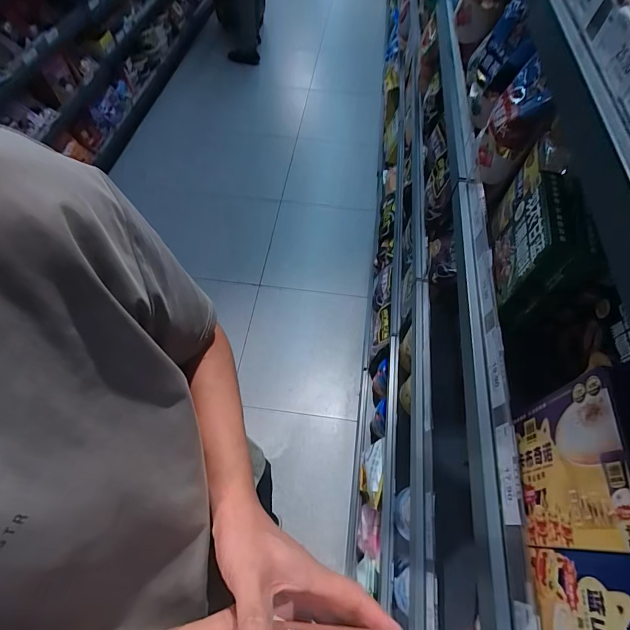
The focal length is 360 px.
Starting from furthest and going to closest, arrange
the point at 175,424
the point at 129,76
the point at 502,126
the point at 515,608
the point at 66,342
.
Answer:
the point at 129,76
the point at 502,126
the point at 515,608
the point at 175,424
the point at 66,342

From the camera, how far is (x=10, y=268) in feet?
0.601

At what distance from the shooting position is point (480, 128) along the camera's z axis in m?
0.627

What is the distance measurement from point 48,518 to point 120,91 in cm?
220.0

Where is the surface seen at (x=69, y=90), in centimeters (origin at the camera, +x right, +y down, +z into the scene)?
(-106.0, -96.9, 157.4)

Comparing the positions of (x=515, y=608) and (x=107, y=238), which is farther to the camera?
(x=515, y=608)

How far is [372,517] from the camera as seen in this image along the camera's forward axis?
1109mm

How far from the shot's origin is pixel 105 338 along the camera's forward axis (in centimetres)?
22.4

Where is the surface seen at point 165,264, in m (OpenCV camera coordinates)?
(-0.125, -0.042, 0.305)

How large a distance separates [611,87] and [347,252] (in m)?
1.663

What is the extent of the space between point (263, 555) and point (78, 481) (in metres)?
0.141

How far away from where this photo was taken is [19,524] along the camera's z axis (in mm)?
185

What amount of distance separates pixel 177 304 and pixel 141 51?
2.137 m

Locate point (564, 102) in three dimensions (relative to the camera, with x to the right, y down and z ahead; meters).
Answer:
(0.302, -0.258, 0.442)

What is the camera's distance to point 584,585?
0.279 meters

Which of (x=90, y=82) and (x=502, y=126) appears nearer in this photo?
(x=502, y=126)

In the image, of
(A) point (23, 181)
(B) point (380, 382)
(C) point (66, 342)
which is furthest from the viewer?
(B) point (380, 382)

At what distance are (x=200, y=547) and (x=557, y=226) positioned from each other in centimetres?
45.7

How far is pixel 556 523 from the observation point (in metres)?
0.322

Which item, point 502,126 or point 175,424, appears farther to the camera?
point 502,126

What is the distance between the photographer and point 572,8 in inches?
14.25

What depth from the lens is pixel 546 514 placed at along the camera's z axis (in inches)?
13.24

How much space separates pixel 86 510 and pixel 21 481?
0.146 feet
